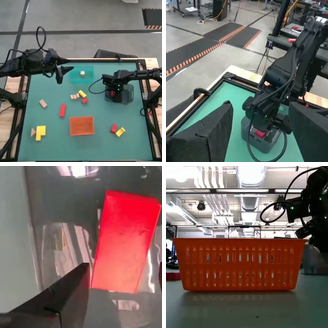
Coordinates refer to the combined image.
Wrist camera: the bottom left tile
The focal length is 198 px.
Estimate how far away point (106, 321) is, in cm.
16.4
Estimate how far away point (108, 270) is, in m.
0.12
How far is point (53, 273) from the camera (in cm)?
14.5
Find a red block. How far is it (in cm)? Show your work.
Location: (124, 243)
Edges: (98, 238), (149, 247)
Apparent size = √((149 - 98)² + (247 - 238)²) = 52 px
Real size ≈ 3.0 cm
Distance from the camera = focal length × real size / apparent size = 198 × 3.0 / 52 = 11.4 cm
